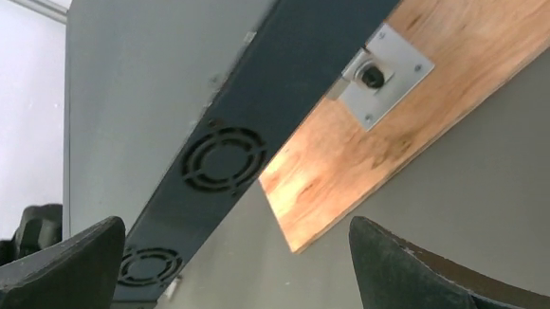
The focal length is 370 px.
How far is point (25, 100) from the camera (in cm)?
87.9
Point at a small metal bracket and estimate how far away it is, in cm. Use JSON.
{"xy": [389, 52], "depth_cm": 43.6}
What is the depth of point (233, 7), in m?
0.13
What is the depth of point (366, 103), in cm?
44.6
